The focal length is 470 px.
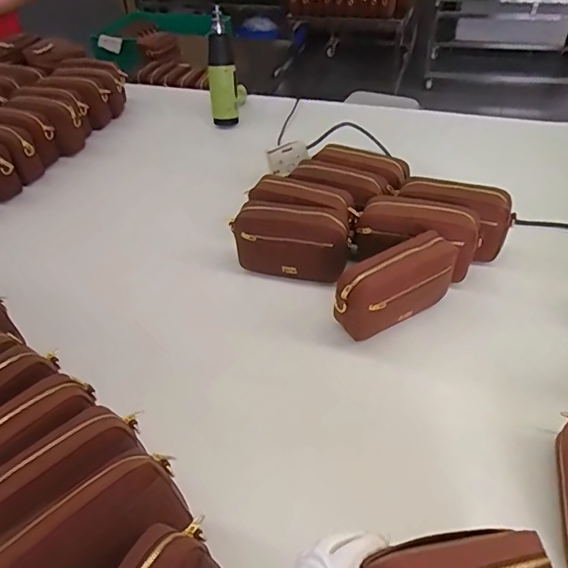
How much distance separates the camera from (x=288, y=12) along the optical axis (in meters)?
2.519

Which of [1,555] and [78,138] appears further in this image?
[78,138]

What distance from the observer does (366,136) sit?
1.021 meters

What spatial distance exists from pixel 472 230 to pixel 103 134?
1.002m

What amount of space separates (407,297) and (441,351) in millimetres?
105

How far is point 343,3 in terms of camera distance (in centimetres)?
232.5

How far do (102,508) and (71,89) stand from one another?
3.544ft

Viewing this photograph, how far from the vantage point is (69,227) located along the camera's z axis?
1.167 metres

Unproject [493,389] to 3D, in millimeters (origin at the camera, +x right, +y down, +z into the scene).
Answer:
(297, 150, 663)

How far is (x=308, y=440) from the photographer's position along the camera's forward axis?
0.712 metres

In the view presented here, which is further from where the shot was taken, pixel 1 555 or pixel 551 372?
pixel 551 372

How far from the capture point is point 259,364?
2.474ft

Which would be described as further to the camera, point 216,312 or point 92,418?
point 216,312

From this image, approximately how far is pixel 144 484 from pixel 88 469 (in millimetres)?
65

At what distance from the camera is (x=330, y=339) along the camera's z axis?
762mm

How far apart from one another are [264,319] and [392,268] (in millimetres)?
237

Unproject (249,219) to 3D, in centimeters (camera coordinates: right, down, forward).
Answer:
(-5.7, -10.7, 78.5)

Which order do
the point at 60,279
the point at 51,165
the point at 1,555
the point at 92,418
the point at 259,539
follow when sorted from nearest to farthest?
the point at 1,555 → the point at 92,418 → the point at 259,539 → the point at 51,165 → the point at 60,279

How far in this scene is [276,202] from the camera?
2.659 ft

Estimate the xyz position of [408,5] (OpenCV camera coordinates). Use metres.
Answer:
(0.652, -1.453, 2.466)

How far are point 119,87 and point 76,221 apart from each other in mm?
392

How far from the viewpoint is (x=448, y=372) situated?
27.52 inches

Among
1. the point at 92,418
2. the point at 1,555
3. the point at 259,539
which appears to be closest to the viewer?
the point at 1,555
